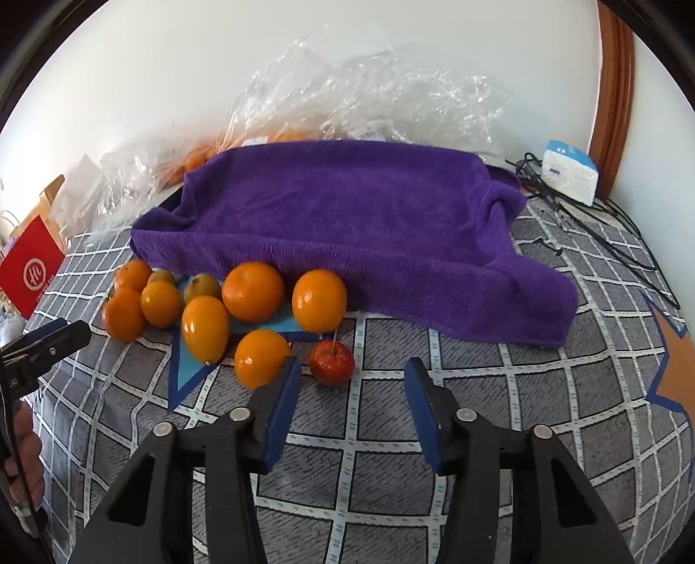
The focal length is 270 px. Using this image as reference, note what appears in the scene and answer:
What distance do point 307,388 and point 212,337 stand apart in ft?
0.198

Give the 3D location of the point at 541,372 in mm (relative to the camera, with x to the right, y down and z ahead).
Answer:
(109, 44, 122)

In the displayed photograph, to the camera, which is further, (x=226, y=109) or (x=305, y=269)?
(x=226, y=109)

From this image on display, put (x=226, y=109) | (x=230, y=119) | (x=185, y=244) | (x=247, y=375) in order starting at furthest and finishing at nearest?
(x=226, y=109) → (x=230, y=119) → (x=185, y=244) → (x=247, y=375)

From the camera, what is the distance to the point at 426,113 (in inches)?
12.08

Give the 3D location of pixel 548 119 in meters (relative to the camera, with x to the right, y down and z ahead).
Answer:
(0.359, -0.323, 0.308)

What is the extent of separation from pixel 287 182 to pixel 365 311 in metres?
0.201

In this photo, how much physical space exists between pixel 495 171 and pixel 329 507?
12.90 inches

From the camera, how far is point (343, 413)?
0.122m

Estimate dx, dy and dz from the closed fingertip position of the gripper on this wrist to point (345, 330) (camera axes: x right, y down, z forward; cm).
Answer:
(-0.5, -1.6, 2.6)

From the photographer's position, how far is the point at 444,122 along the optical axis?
31.2cm

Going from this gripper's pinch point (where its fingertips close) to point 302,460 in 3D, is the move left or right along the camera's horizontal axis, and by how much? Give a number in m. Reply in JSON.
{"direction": "left", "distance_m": 0.024}

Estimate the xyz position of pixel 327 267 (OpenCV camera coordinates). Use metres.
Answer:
(-0.014, -0.016, 0.150)

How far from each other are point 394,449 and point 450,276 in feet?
0.296

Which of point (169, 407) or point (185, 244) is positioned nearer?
point (169, 407)

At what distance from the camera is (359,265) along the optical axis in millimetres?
145

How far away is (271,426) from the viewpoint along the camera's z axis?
7.4cm

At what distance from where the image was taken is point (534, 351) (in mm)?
132

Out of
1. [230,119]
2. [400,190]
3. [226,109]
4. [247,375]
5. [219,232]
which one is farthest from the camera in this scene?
[226,109]

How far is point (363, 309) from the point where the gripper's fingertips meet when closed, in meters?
0.043

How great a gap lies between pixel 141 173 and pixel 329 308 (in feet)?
1.349

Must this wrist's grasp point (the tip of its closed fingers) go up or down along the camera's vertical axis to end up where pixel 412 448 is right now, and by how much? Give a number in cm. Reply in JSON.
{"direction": "down", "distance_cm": 3.4}

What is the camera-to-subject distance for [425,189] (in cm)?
25.2

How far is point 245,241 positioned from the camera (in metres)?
0.158

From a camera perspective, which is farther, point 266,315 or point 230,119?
point 230,119

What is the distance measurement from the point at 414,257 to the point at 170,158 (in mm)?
411

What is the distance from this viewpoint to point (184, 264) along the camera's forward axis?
0.611 ft
